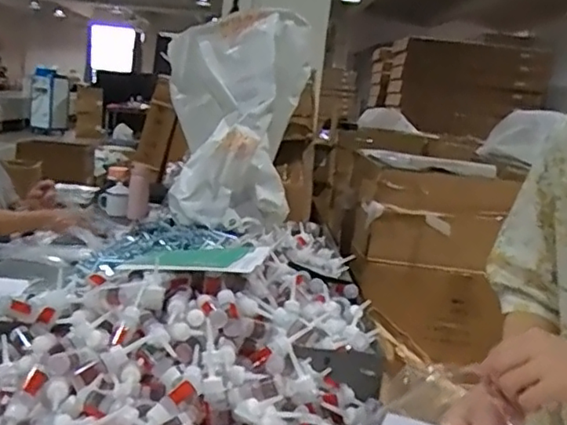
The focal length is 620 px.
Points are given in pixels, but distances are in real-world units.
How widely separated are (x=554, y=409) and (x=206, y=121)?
1.308 metres

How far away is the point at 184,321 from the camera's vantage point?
0.848 m

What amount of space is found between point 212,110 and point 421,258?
0.737m

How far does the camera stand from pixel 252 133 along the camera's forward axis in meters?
1.674

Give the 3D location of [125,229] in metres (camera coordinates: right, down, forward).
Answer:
(-0.489, 0.052, 1.898)

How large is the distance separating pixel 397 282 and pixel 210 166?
1.978ft

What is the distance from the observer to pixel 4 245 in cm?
161.4

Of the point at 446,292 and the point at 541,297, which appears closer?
the point at 541,297

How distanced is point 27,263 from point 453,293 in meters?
1.112

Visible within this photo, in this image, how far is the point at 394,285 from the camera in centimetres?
172.0

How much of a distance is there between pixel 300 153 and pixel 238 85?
0.305 metres

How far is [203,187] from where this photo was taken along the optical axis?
5.512ft

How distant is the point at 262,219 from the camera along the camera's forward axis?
5.785ft

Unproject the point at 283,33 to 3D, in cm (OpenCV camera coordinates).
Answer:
(0.0, -51.1, 175.8)

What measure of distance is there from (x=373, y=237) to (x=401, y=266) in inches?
4.44

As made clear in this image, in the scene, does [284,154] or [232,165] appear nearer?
[232,165]

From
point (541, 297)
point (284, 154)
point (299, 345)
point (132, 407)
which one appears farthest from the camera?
point (284, 154)

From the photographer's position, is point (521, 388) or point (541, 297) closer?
point (521, 388)

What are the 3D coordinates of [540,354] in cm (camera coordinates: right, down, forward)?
(24.4, 13.5, 60.0)

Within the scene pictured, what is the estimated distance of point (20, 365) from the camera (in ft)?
2.605

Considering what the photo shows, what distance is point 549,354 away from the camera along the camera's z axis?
597mm

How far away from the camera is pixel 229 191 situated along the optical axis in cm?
170.3

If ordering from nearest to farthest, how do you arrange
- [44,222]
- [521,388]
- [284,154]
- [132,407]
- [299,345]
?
[521,388]
[132,407]
[299,345]
[44,222]
[284,154]
